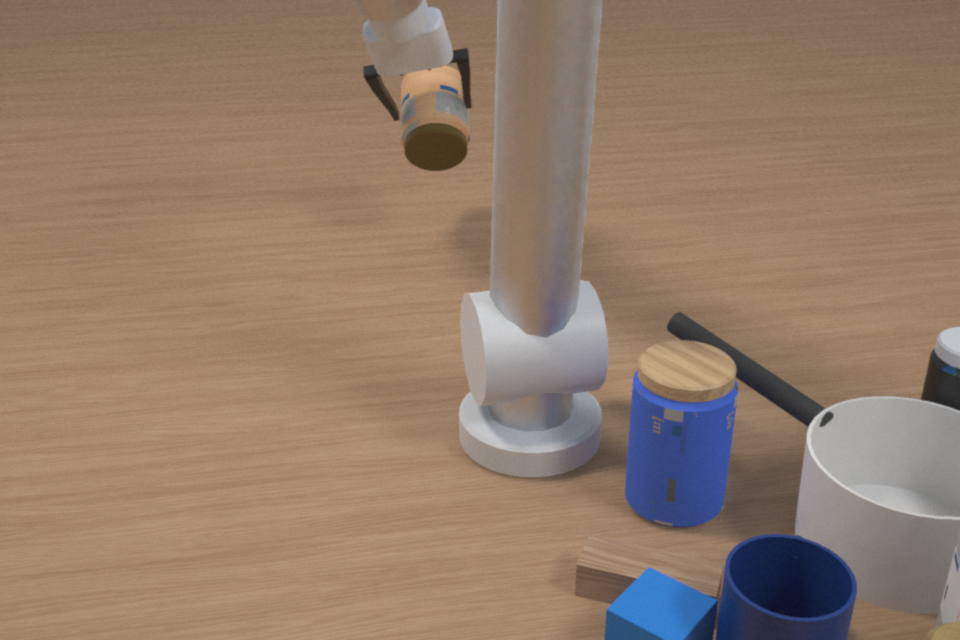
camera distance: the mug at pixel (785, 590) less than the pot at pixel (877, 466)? yes
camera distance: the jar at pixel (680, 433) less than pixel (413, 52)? yes
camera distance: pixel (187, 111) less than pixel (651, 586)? no
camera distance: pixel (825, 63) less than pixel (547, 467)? no
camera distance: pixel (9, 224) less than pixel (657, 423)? no
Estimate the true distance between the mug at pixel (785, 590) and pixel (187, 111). ~152.2 cm
